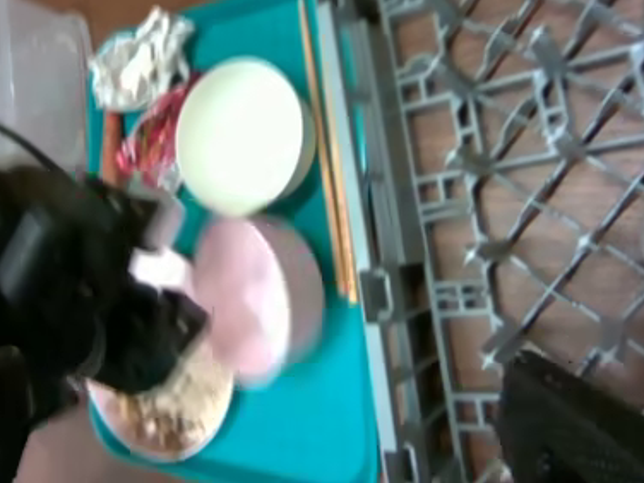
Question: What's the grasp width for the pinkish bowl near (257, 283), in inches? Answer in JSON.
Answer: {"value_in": 3.6}

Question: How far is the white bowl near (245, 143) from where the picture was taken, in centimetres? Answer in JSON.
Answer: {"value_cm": 42.6}

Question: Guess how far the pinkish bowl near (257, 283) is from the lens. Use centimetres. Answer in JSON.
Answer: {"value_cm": 40.3}

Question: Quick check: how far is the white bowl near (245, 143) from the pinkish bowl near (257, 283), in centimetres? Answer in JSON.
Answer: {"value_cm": 10.6}

